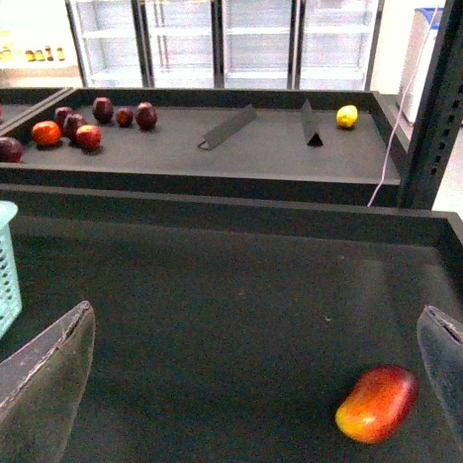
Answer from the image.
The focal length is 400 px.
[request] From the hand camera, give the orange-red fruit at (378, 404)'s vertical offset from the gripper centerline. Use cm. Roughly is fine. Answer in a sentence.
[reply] Seen from the wrist camera, the orange-red fruit at (378, 404) sits off the gripper axis vertically, at 32 centimetres down.
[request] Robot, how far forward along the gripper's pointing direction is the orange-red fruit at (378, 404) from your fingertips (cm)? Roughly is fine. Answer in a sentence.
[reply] Along the tool axis, the orange-red fruit at (378, 404) sits beyond the tool tip by 21 centimetres.
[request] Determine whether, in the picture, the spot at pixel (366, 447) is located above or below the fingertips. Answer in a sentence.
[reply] In the picture, the spot at pixel (366, 447) is below the fingertips.
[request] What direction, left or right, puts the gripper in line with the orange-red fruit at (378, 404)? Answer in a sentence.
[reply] With the gripper as reference, the orange-red fruit at (378, 404) sits to the right.
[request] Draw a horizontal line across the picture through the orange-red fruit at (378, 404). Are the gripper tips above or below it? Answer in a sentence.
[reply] In the picture, the gripper tips are above the orange-red fruit at (378, 404).
